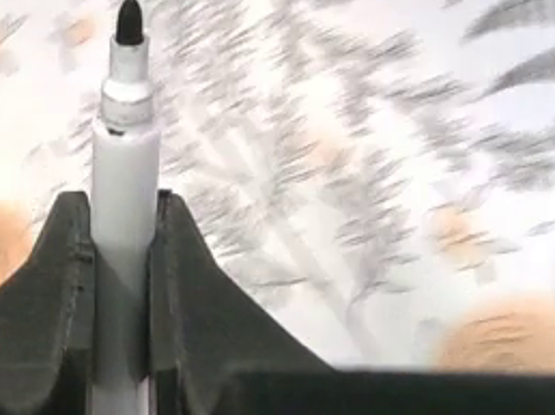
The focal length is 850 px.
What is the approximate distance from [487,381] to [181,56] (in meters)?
0.254

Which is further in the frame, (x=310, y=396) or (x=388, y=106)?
(x=388, y=106)

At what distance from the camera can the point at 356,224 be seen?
0.259 metres

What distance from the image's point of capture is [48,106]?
291mm

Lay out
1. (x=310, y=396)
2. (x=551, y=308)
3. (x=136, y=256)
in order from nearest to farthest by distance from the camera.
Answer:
(x=310, y=396) < (x=136, y=256) < (x=551, y=308)

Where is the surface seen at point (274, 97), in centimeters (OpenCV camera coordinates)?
(-0.1, -3.5, 27.2)

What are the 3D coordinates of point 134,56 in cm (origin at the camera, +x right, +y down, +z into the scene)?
(-1.8, -1.9, 10.3)

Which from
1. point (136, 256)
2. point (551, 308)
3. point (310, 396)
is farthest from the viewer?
point (551, 308)

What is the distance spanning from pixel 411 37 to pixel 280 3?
44 millimetres

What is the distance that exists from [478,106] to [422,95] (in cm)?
1.6

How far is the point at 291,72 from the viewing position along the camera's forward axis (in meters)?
0.272

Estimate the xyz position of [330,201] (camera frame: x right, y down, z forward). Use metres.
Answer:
(0.015, -0.002, 0.262)

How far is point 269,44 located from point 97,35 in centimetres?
6.3

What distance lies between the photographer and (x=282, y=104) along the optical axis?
27.1cm

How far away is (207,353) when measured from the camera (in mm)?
82

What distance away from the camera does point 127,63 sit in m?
0.103

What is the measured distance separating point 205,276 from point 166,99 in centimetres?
18.3

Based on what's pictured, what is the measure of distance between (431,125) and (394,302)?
0.173 feet

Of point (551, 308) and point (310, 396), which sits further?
point (551, 308)

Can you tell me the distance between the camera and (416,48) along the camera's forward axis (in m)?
0.264

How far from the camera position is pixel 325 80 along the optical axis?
26.9 centimetres

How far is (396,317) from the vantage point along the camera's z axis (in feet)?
0.827
